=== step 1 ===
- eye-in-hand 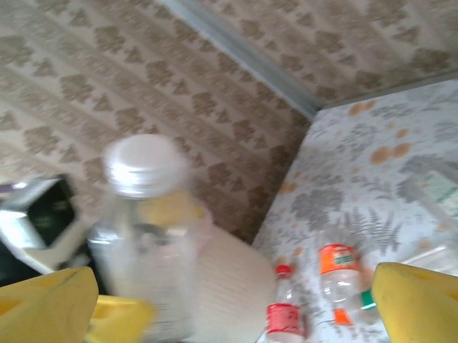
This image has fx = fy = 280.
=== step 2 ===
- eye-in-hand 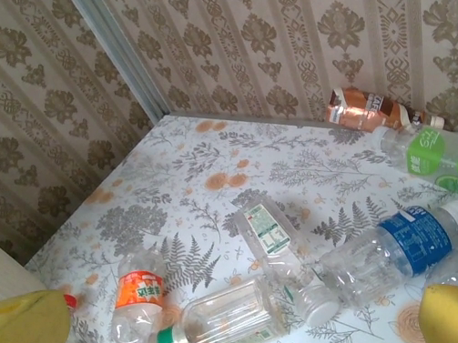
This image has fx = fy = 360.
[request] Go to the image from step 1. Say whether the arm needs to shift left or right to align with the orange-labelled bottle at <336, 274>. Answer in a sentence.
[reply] To grasp the orange-labelled bottle at <336, 274>, the jaws have to slide right.
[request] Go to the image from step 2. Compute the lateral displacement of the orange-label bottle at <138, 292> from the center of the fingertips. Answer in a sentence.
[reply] Lining my fingers up with the orange-label bottle at <138, 292> takes a sideways move of 12.3 centimeters to the left.
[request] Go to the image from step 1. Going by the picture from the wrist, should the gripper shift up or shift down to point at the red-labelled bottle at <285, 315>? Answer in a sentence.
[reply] In my own camera frame, to point at the red-labelled bottle at <285, 315> I have to go down.
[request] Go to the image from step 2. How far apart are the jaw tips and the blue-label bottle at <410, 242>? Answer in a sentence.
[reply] The straight-line distance between the gripper tips and the blue-label bottle at <410, 242> is 30.3 centimeters.
